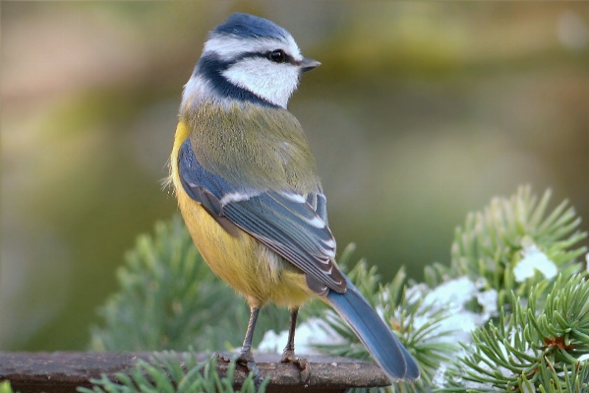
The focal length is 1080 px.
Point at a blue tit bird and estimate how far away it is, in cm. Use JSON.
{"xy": [265, 188], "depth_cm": 29.2}
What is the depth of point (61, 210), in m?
0.41
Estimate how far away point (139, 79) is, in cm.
42.7
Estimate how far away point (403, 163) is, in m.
0.41
